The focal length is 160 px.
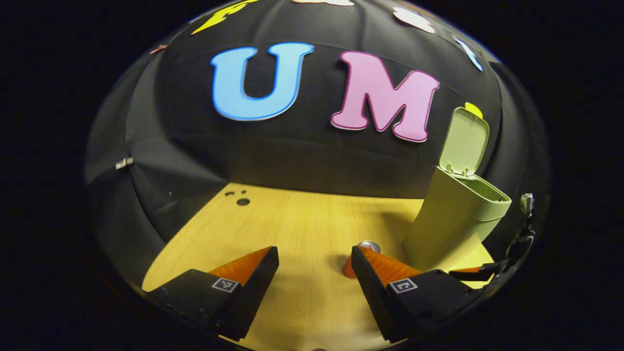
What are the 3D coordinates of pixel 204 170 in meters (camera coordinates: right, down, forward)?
(-0.474, -0.048, 0.568)

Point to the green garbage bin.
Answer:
(456, 224)

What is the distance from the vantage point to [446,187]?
0.243 m

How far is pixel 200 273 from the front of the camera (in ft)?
0.220

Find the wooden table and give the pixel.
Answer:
[292,219]

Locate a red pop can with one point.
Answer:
(349, 269)

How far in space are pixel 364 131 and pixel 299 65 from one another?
317 millimetres

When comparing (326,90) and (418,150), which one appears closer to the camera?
(326,90)

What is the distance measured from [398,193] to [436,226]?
1.206 ft

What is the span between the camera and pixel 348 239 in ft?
1.419

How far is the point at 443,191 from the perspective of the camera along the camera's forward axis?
9.89 inches

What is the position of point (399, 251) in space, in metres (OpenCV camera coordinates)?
(0.263, 0.243, 0.375)

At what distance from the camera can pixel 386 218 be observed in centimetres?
53.2

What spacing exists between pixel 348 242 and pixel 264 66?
0.653 metres

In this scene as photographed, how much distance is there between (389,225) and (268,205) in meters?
0.453

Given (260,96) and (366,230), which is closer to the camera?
(260,96)

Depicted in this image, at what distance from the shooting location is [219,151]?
0.522 m

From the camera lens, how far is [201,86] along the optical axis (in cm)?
34.4

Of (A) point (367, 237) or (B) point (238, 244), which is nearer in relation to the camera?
(B) point (238, 244)

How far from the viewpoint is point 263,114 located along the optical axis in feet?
1.412
